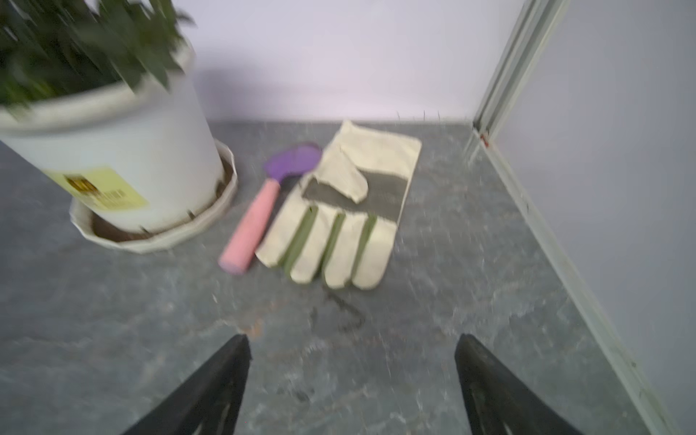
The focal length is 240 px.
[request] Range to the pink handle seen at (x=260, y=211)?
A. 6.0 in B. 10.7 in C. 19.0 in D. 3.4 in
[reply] B. 10.7 in
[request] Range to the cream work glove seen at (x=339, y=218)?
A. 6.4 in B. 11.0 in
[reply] B. 11.0 in
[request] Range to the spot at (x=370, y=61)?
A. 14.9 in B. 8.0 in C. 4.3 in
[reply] A. 14.9 in
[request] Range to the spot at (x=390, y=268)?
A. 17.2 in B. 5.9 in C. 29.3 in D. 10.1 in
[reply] D. 10.1 in
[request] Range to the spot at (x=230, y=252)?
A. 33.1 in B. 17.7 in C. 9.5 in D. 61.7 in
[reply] C. 9.5 in
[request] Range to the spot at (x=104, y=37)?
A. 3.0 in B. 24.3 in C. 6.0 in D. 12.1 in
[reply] C. 6.0 in
